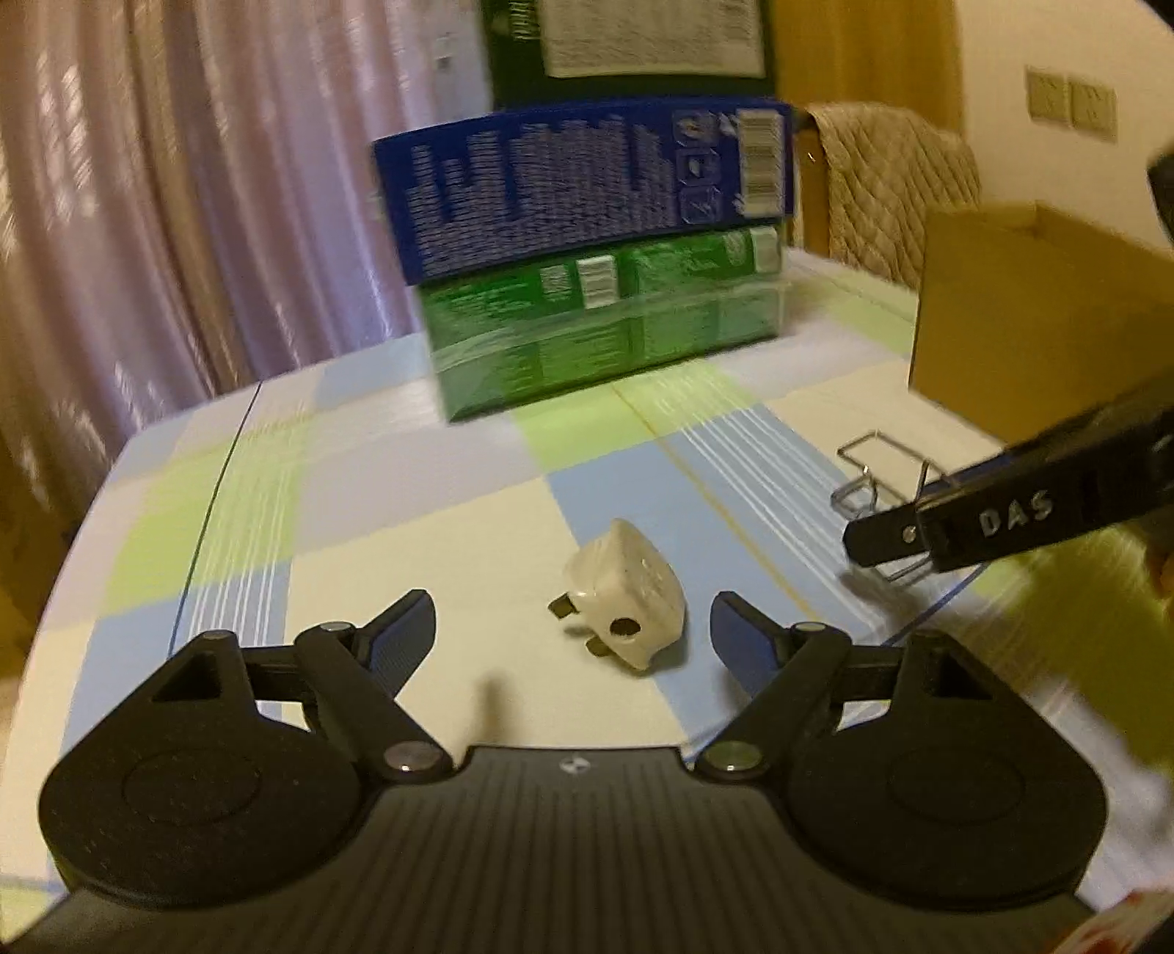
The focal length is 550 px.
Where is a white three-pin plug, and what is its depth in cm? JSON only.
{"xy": [628, 602], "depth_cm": 17.0}
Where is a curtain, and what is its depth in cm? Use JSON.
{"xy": [147, 221], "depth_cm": 85.4}
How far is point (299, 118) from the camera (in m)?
0.918
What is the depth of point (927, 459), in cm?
26.4
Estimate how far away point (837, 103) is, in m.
0.530
